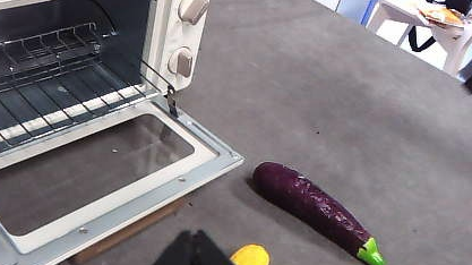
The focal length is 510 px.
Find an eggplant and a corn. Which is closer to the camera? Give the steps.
Eggplant: pixel (280, 184), depth ≈ 57.8 cm
Corn: pixel (249, 257), depth ≈ 47.8 cm
Compare the depths: 47.8 < 57.8
Closer: corn
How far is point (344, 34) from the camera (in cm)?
97.8
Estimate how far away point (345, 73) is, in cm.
86.6
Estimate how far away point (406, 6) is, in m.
2.008
